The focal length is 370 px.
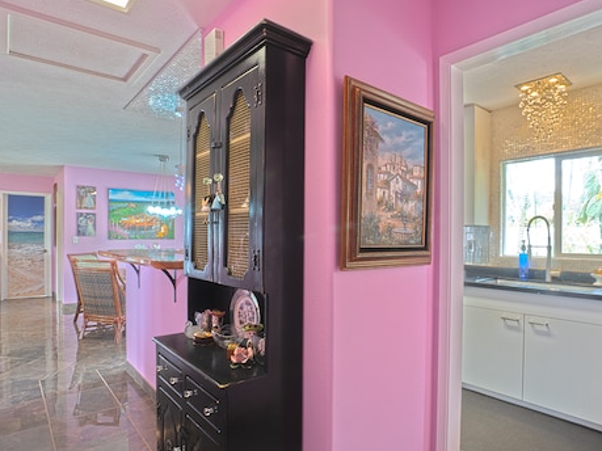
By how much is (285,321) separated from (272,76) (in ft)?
3.11

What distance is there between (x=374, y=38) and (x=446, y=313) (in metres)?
1.32

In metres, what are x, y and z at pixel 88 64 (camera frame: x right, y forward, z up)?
(-1.58, 2.77, 1.19)

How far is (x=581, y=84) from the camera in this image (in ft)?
10.5

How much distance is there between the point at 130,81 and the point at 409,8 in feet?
7.53

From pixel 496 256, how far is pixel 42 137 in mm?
5668

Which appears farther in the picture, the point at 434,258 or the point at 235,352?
the point at 434,258

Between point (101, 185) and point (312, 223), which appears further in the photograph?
point (101, 185)

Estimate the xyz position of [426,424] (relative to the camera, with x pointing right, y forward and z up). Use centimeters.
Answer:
(63, 187, -101)

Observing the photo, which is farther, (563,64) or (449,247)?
(563,64)

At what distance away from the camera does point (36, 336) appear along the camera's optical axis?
184 inches

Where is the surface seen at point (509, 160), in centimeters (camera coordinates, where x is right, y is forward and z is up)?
(204, 377, 63)

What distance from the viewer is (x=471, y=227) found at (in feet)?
13.2

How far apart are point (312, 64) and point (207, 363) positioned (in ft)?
4.29

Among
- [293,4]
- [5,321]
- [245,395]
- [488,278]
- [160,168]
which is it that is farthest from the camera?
[160,168]

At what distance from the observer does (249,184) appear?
1500mm

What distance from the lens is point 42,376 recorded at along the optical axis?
335cm

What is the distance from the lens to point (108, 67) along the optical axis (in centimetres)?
282

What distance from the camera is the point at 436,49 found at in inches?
76.1

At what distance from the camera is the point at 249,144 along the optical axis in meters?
1.50

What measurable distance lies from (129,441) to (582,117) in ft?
14.2

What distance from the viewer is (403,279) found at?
68.9 inches

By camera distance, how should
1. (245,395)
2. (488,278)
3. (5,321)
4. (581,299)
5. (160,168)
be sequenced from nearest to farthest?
1. (245,395)
2. (581,299)
3. (488,278)
4. (5,321)
5. (160,168)
